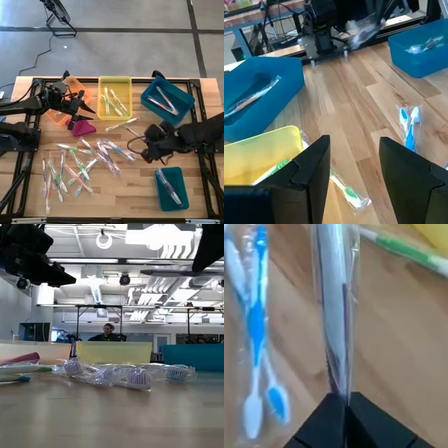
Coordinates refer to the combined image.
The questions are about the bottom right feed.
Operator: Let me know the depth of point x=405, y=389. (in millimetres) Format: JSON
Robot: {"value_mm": 279}
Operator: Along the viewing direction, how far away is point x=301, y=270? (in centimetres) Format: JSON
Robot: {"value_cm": 31.2}
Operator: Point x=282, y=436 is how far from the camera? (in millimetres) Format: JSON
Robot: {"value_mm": 268}
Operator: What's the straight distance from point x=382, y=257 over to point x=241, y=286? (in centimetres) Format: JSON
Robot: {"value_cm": 12.5}
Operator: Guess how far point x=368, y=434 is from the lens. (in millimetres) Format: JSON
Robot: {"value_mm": 75}
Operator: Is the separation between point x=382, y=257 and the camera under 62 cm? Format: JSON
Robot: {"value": true}
